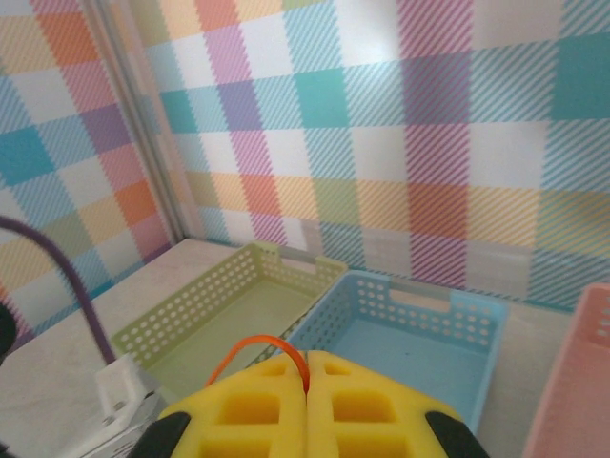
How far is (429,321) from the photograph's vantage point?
487mm

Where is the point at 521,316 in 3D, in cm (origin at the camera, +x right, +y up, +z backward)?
(30.6, -11.9, -51.4)

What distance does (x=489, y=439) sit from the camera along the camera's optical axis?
0.38m

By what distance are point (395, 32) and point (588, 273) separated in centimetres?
40.6

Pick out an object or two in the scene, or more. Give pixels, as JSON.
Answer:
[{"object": "orange cable", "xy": [261, 339]}]

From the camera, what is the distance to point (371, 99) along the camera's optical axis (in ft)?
1.78

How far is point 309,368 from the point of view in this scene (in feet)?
0.26

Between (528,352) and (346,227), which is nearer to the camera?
(528,352)

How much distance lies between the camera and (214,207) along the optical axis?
86.2cm

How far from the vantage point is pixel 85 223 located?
2.567 feet

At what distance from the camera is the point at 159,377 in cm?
52.7

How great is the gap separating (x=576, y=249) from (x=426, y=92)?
285mm

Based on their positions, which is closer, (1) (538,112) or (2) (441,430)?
(2) (441,430)

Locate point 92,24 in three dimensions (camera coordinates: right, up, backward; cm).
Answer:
(-41.5, 41.2, -74.1)

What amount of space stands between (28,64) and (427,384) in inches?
32.66

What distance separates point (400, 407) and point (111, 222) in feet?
2.90

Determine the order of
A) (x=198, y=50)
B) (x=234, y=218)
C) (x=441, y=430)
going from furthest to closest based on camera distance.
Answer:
(x=234, y=218), (x=198, y=50), (x=441, y=430)

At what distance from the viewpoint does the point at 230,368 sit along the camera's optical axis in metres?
0.52
